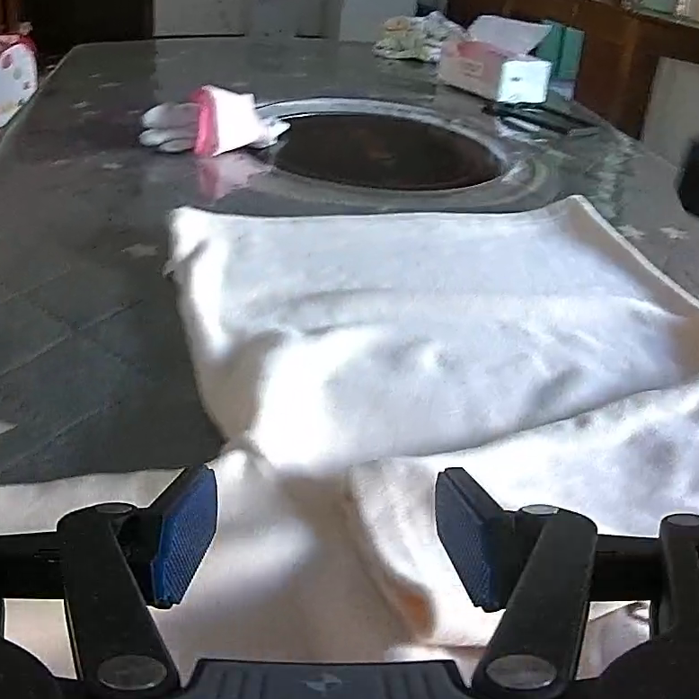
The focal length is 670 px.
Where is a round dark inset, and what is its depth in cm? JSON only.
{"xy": [375, 151], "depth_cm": 58.0}
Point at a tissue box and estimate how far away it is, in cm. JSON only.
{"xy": [494, 66], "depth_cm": 75.4}
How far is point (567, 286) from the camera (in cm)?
37.1
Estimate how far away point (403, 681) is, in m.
0.060
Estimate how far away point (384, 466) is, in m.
0.214
